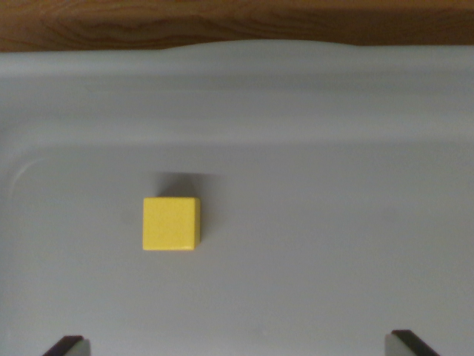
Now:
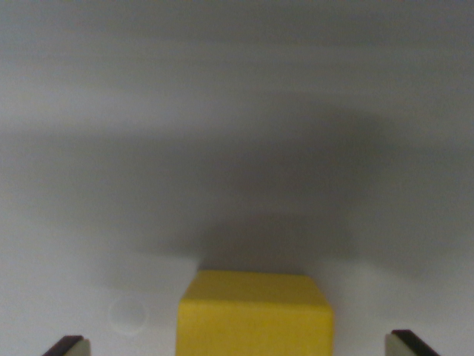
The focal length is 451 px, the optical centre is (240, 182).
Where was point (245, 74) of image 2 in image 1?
[171, 118]
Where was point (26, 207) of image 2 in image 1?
[85, 175]
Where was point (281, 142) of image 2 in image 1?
[186, 145]
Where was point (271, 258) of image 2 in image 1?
[184, 191]
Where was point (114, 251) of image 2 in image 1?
[121, 191]
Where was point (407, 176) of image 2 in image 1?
[236, 156]
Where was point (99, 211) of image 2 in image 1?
[114, 175]
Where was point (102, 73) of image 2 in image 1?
[114, 121]
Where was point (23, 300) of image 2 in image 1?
[85, 212]
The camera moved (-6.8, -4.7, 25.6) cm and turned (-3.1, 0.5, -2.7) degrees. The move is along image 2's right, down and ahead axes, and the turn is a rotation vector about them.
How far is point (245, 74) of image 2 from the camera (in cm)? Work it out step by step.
In image 1: (171, 118)
Lens distortion: small
Corrected for the turn = (171, 118) rotated by (3.1, -0.5, 2.7) degrees = (170, 89)
Parallax in x = 170 − 245 = -75 px
Pixels from centre = 170 − 240 = -70 px
Depth = (focal length × move right − pixels from centre × move ahead) / parallax = (451 × (-6.8) − (-70) × 25.6) / (-75) = (-3066.8 − (-1792)) / (-75) = -1274.8 / (-75) = 17.0 cm
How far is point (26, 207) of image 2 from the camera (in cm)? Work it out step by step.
In image 1: (85, 175)
Lens distortion: small
Corrected for the turn = (85, 175) rotated by (3.1, -0.5, 2.7) degrees = (81, 143)
Parallax in y = 143 − 207 = -64 px
Pixels from centre = 143 − 182 = -39 px
Depth = (focal length × move down − pixels from centre × move ahead) / parallax = (451 × (-4.7) − (-39) × 25.6) / (-64) = (-2119.7 − (-998.4)) / (-64) = -1121.3 / (-64) = 17.5 cm
